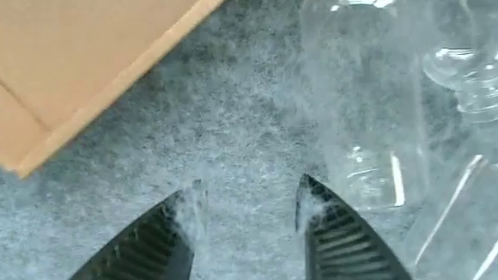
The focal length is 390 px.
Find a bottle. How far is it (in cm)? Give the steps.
Pixel: (359, 63)
Opposite edges: (305, 76), (416, 59)
Size in the image = sqrt((416 - 305)^2 + (76 - 59)^2) = 112 px
True size: about 5.0 cm
Distance = focal length * true size / size in the image = 390 * 5.0 / 112 = 17.4 cm
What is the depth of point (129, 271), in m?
0.093
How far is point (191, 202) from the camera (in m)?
0.116
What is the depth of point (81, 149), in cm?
18.9
